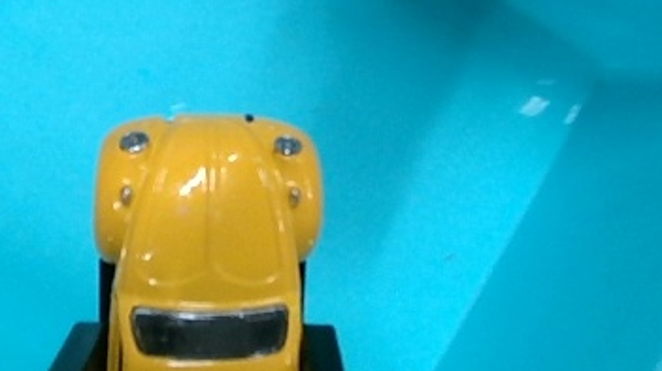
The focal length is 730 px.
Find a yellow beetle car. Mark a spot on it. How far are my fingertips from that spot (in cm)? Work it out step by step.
Where the fingertips would meet: pixel (206, 366), depth ≈ 16.4 cm
Yellow beetle car: pixel (206, 200), depth ≈ 14.2 cm
Forward = object depth − fingertip depth = 14.2 − 16.4 = -2.2 cm
Right of the fingertips ≈ 0.1 cm
Down from the fingertips ≈ -4.0 cm
Straight-line distance = √(forward² + right² + down²) = √((-2.2)² + 0.1² + (-4.0)²) = 4.6 cm
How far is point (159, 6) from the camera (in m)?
0.29
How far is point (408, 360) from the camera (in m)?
0.31
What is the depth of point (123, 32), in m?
0.29
